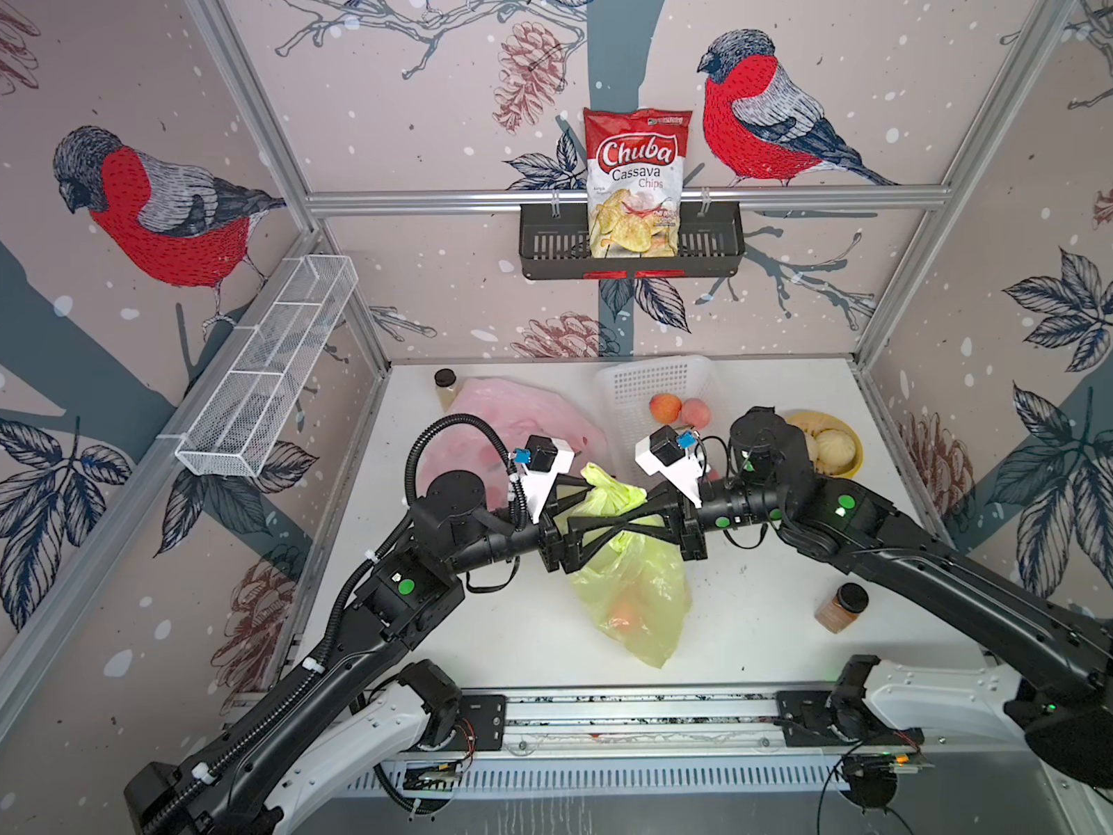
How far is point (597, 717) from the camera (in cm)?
76.3
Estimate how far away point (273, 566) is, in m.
0.87
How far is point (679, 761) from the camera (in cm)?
72.5
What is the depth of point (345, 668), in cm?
45.5
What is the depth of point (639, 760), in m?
0.72
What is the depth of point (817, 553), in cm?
49.3
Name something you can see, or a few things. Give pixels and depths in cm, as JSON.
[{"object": "orange peach", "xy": [665, 408], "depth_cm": 106.4}, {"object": "pale spice jar black lid", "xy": [445, 378], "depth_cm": 106.8}, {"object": "white perforated plastic basket", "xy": [626, 387], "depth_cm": 110.4}]
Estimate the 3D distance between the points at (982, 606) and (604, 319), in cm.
91.5
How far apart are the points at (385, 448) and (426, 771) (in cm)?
59.5
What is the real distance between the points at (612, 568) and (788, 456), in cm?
24.3
